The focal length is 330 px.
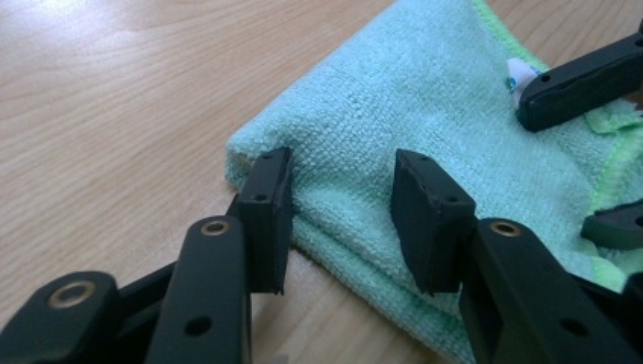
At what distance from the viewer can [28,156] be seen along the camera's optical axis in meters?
0.114

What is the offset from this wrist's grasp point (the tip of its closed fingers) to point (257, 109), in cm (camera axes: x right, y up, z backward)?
(-3.1, 2.5, -2.6)

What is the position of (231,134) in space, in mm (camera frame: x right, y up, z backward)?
(-35, 19, -127)

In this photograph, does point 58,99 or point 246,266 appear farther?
point 58,99

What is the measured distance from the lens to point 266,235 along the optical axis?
7.4cm

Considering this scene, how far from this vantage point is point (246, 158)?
0.096 m

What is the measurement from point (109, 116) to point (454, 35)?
134mm

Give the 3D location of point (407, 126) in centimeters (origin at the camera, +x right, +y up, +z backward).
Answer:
(2.6, 1.7, -10.2)

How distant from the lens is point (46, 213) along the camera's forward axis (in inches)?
4.16

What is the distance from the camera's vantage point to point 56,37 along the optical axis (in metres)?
0.141

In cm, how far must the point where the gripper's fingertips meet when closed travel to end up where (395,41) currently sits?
4.7

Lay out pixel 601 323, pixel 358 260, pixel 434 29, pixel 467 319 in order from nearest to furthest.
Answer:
1. pixel 601 323
2. pixel 467 319
3. pixel 358 260
4. pixel 434 29

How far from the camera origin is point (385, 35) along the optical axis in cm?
11.2

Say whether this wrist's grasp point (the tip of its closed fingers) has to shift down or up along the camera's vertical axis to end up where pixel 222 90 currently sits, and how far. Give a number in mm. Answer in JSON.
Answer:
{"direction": "up", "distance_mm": 34}

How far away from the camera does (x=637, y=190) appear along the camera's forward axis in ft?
0.390

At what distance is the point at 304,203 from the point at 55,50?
0.427 ft

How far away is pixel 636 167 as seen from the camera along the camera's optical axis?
12.0 centimetres

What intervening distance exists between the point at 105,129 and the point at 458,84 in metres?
0.129

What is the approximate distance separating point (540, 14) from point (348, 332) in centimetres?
20.4

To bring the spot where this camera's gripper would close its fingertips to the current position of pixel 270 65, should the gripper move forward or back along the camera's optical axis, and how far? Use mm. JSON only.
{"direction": "forward", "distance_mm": 38}

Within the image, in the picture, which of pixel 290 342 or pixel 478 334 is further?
pixel 290 342

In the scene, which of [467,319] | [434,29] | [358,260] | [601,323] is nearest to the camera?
[601,323]

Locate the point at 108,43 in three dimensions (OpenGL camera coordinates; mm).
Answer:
(-93, 61, -142)

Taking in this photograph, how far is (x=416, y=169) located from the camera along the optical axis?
84 mm

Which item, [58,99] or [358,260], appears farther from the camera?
[58,99]

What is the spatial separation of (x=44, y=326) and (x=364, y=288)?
0.230ft

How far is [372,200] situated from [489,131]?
5.1 centimetres
